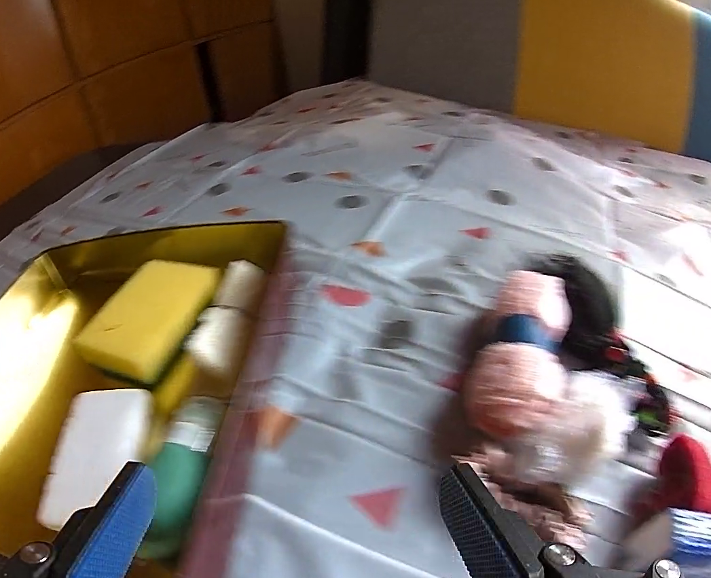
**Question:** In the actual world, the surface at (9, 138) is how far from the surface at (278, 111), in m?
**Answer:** I'd say 0.618m.

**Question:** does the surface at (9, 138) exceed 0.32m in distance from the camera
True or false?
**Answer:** true

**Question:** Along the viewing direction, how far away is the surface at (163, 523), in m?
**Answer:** That's 0.150m.

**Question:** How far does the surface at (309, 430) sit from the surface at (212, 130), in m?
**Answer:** Around 0.660m, point to point.

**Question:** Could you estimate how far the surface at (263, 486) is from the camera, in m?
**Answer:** Its depth is about 0.207m.

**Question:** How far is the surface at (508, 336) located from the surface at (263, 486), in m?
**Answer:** 0.170m or so.

